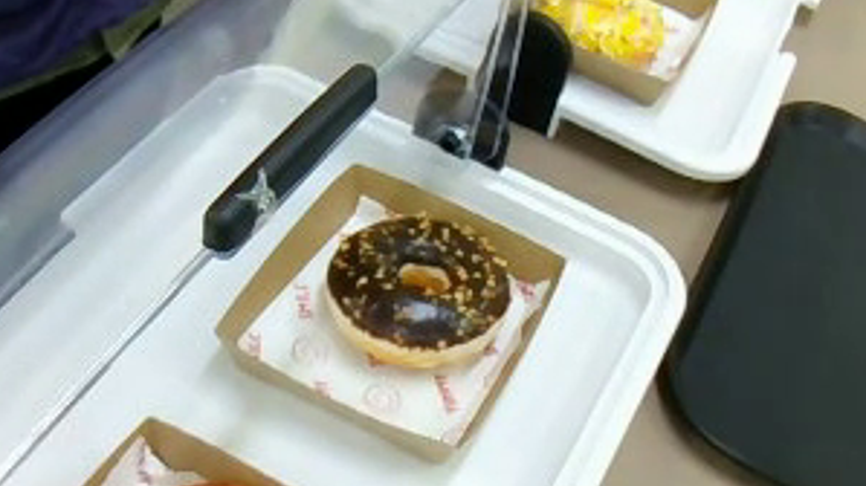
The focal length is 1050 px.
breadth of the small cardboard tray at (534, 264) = 5.3 inches
